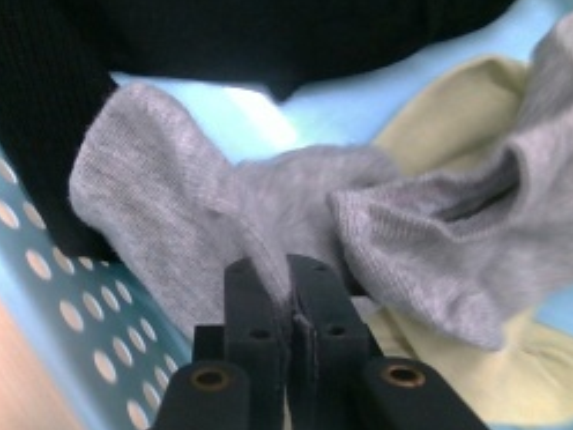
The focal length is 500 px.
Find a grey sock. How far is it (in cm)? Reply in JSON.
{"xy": [139, 167], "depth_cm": 12.7}
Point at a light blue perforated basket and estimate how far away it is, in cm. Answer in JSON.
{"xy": [109, 347], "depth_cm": 13.4}
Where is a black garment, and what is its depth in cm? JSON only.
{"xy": [283, 40], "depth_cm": 17.6}
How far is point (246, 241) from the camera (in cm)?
11.4
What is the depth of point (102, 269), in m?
0.16
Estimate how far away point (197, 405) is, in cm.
6.4
